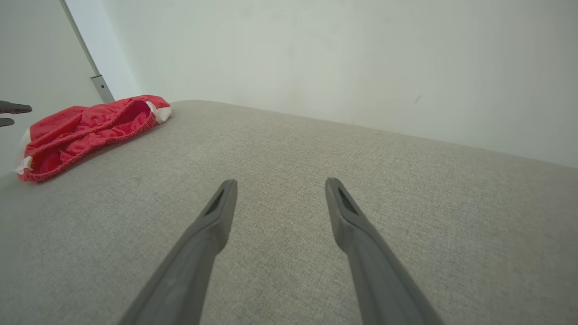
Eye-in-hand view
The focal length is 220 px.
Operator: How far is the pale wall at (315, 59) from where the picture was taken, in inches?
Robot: 18.7 inches
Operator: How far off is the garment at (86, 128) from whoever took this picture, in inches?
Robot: 13.1 inches
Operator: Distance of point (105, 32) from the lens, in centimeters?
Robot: 85.3 centimeters
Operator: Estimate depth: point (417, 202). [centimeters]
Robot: 17.3 centimeters
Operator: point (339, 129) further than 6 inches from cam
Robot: Yes
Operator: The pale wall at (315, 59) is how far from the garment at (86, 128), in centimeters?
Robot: 43.9 centimeters
